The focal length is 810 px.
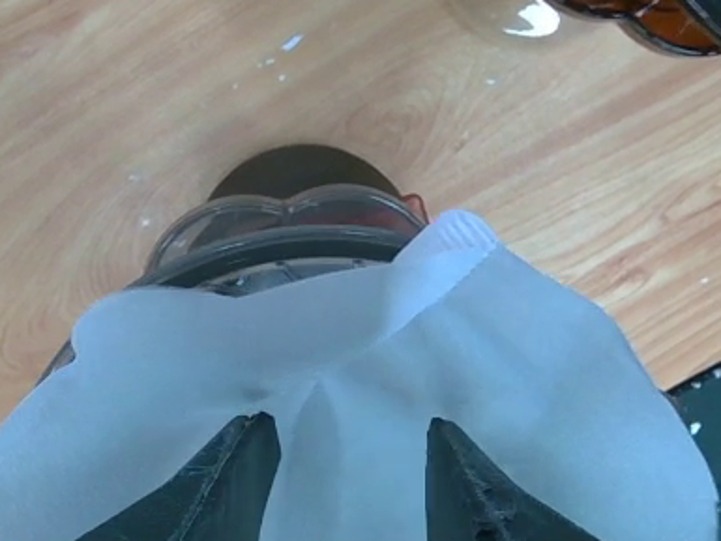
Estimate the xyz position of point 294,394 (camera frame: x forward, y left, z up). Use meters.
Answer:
(0.145, 0.012, -0.022)

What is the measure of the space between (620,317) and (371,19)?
16.4cm

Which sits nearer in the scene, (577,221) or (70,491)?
(70,491)

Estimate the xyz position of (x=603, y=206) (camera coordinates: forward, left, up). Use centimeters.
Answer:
(34.3, -10.1, 2.6)

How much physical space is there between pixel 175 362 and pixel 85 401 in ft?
0.054

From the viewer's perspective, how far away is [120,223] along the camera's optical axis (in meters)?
0.325

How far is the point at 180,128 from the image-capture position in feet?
1.046

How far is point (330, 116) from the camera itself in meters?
0.323

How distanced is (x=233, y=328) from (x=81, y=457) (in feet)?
0.111

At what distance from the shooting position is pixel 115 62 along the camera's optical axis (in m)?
0.311

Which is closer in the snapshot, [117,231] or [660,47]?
[660,47]

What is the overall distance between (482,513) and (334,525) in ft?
0.188

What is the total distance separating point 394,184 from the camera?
33.2 centimetres

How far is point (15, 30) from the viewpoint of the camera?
305mm

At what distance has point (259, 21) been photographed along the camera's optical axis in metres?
0.312

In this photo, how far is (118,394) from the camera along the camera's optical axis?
138 mm

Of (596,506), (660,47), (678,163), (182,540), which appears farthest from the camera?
(678,163)
